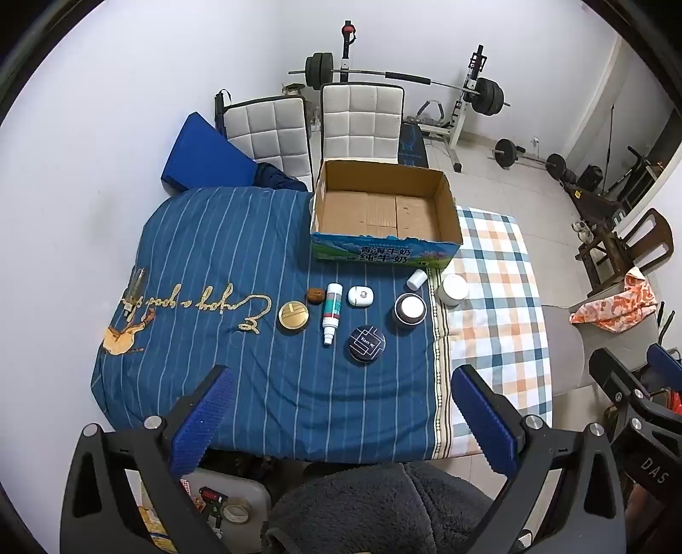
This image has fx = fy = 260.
Can you see a dark jar?
Answer: yes
Find a black round tin and give the pixel.
Answer: 367,344
The gold round tin or point 425,155: which one is farther away from the camera? Tell me briefly.
Answer: The more distant is point 425,155.
Pick the nearer of point 379,430 and point 539,220. Tell me briefly.
Answer: Closer: point 379,430
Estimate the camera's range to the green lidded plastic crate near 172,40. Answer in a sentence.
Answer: I can't answer that: there isn't a green lidded plastic crate in the photo.
what is distance between point 237,206 and point 232,442
Tell me briefly.
Answer: Looks like 23.9 inches.
What is the distance between the camera and the white small bottle near 416,278? Tell me briefly.
Answer: Looks like 23.1 inches.
